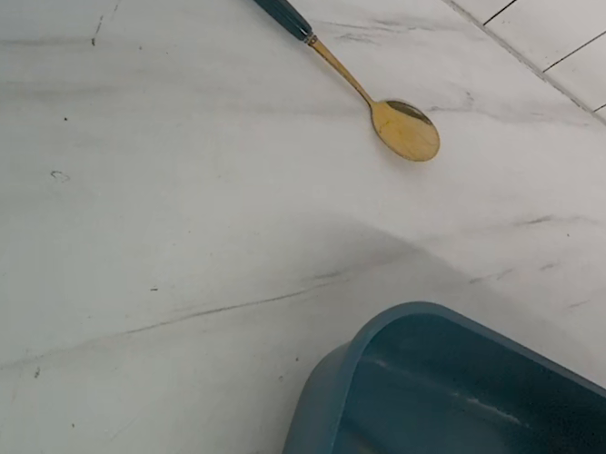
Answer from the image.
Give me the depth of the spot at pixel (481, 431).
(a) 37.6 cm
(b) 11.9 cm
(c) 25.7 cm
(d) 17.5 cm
a
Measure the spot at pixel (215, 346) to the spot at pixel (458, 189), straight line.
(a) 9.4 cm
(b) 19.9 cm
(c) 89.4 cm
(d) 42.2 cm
b
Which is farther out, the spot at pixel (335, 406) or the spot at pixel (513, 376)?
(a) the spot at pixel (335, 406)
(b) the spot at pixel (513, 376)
b
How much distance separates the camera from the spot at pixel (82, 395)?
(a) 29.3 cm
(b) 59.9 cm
a
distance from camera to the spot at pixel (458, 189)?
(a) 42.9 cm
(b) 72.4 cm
a
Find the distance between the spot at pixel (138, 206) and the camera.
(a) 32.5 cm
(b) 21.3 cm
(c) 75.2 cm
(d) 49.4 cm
a
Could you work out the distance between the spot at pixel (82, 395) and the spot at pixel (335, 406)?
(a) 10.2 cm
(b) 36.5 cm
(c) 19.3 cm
a
